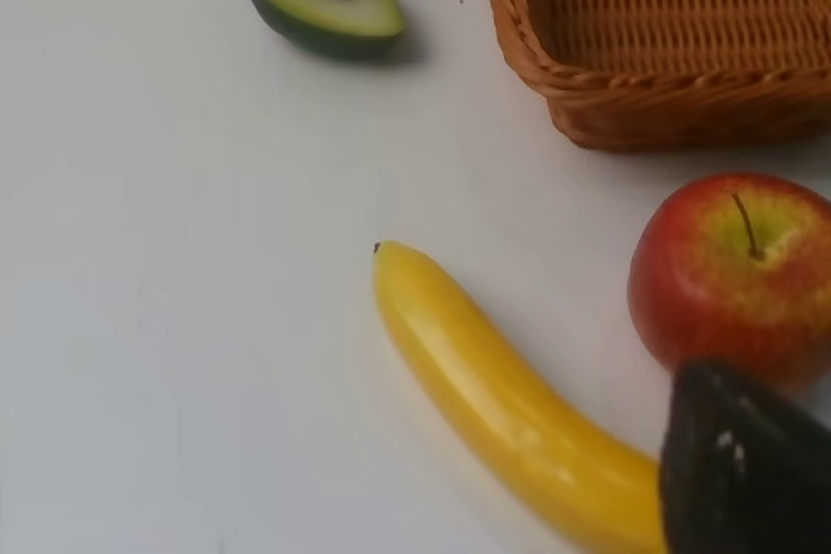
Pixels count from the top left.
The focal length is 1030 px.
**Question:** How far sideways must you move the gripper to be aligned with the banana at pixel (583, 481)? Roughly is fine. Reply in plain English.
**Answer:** The side-to-side move that centers the gripper on the banana is 4 inches right.

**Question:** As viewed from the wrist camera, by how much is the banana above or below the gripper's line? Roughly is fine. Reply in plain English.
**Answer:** Aligning the fingers with the banana, as seen in the wrist camera, takes a vertical move of 6 inches down.

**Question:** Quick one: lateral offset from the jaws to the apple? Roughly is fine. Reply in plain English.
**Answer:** The TCP must translate sideways to align with the apple, by 6 inches right.

